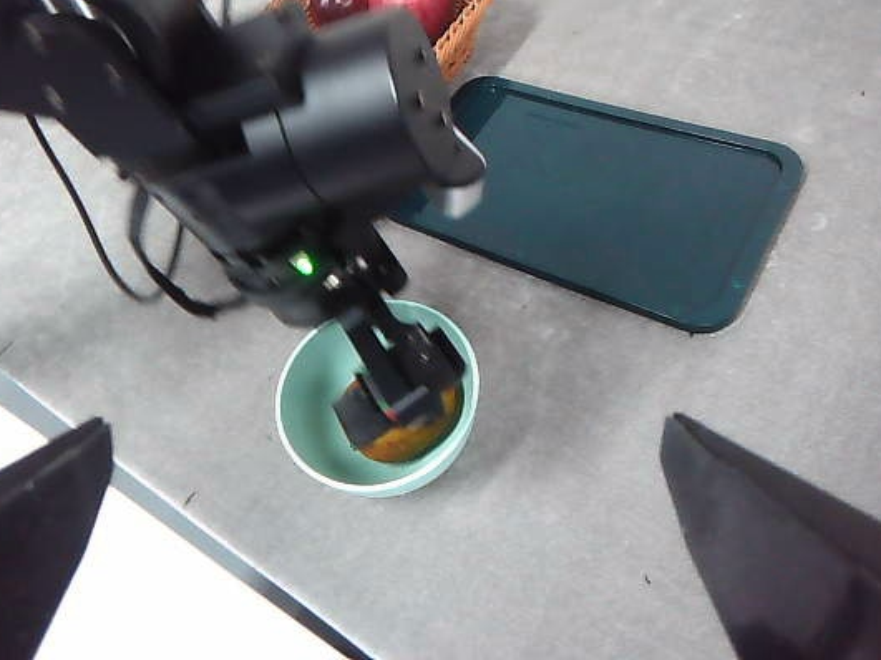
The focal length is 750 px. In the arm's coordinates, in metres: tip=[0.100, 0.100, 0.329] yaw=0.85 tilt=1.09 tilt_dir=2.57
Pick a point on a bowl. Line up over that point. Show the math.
Bowl: pixel (316, 430)
Going straight down, the gripper lands: below the image
Error right in the image ≈ -0.121 m
Error up in the image ≈ 0.155 m
Image right, in the arm's axes = (cos(yaw), sin(yaw)) = (cos(0.85), sin(0.85)) = (0.660, 0.751)
Image up, in the arm's axes = (-sin(yaw), cos(yaw)) = (-0.751, 0.660)
Move = error right × image right + error up × image up = -0.121 × (0.660, 0.751) + 0.155 × (-0.751, 0.660) = (-0.196, 0.011) m
Target = tip + move = (0.100, 0.100) + (-0.196, 0.011) = (-0.096, 0.111) m
Length of the move = √((-0.196)² + 0.011²) = 0.196 m
Already lined up (within 0.02 m)? 0.196 ≥ 0.02, so no
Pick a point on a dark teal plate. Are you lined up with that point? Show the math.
Dark teal plate: pixel (606, 196)
Going straight down, the gripper lands: below the image
Error right in the image ≈ 0.079 m
Error up in the image ≈ 0.324 m
Image right, in the arm's axes = (cos(yaw), sin(yaw)) = (cos(0.85), sin(0.85)) = (0.660, 0.751)
Image up, in the arm's axes = (-sin(yaw), cos(yaw)) = (-0.751, 0.660)
Move = error right × image right + error up × image up = 0.079 × (0.660, 0.751) + 0.324 × (-0.751, 0.660) = (-0.191, 0.273) m
Target = tip + move = (0.100, 0.100) + (-0.191, 0.273) = (-0.091, 0.373) m
Length of the move = √((-0.191)² + 0.273²) = 0.333 m
Lined up (within 0.02 m)? 0.333 ≥ 0.02, so no
